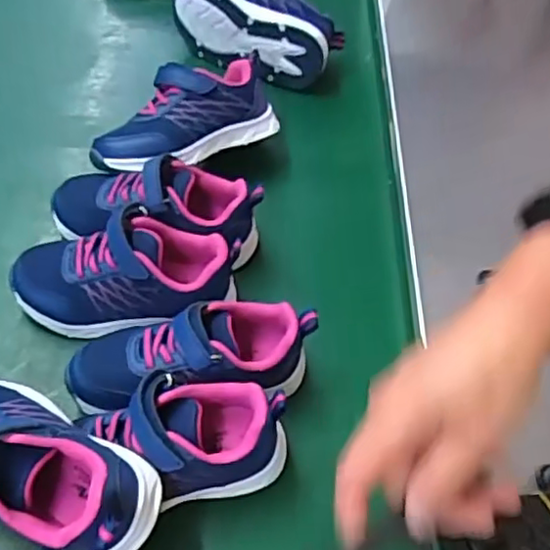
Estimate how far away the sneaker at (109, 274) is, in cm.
49.5
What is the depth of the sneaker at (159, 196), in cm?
53.0
